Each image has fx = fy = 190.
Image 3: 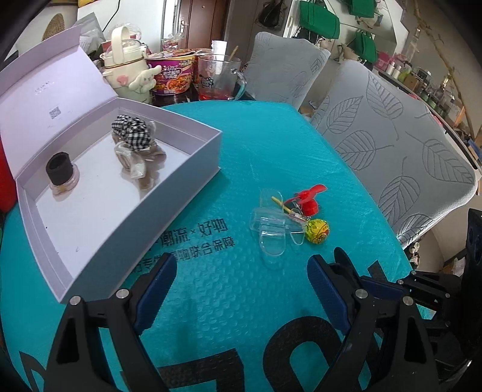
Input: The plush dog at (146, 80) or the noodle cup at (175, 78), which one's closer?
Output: plush dog
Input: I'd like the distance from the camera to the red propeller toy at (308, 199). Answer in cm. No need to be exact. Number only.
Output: 20
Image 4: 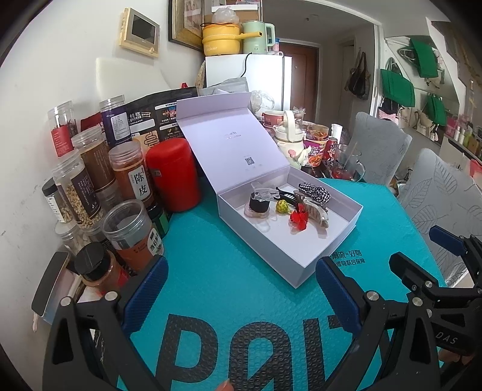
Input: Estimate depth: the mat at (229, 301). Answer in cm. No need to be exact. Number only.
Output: 25
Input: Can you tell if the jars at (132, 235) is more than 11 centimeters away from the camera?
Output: Yes.
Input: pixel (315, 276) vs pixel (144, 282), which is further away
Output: pixel (315, 276)
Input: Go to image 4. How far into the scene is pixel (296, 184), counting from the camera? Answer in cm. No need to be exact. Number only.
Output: 47
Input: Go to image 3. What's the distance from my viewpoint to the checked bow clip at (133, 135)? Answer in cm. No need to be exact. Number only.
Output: 15
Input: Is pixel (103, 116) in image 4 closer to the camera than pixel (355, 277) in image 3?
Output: No.
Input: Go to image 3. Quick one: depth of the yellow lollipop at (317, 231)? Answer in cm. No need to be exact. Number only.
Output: 17
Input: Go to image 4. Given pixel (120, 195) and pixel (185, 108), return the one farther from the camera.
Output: pixel (185, 108)
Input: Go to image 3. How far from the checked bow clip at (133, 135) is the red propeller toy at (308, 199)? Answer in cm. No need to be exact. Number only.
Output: 20
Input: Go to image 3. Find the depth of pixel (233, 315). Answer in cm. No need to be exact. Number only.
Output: 14
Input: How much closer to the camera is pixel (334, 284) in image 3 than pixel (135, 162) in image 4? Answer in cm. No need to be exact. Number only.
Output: 18
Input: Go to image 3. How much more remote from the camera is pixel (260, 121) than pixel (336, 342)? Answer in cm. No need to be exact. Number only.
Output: 17
